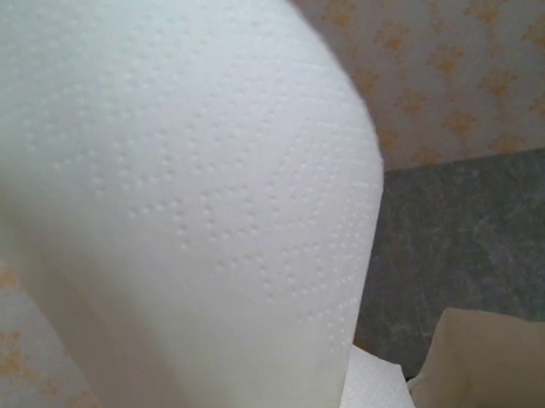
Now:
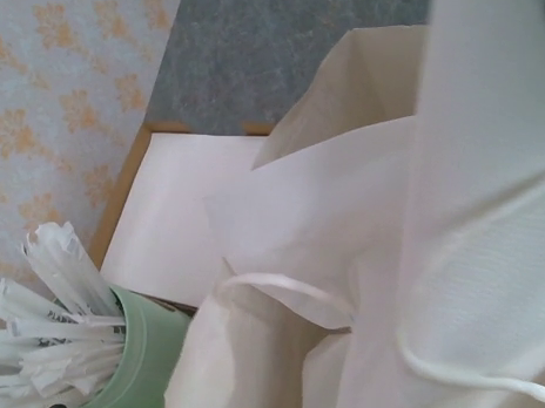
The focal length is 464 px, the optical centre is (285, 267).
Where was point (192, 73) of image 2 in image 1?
hidden
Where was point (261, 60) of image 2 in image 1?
hidden
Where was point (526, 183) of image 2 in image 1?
moved
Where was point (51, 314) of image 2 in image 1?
out of view
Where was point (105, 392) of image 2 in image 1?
out of view
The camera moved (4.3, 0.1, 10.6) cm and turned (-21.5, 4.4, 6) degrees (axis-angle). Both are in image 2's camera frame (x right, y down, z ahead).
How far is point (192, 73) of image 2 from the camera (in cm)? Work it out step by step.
Same point in image 1: hidden, so can't triangulate
Depth: about 65.3 cm
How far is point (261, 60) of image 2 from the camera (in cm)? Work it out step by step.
Same point in image 1: hidden, so can't triangulate
Depth: about 60.3 cm
